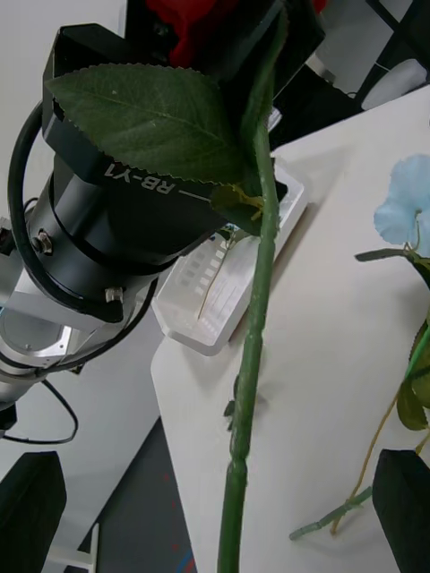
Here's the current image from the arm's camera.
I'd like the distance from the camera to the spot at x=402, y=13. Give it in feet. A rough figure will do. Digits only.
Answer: 8
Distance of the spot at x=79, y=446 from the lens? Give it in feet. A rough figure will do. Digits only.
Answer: 9
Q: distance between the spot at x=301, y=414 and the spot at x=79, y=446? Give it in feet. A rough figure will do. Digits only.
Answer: 9
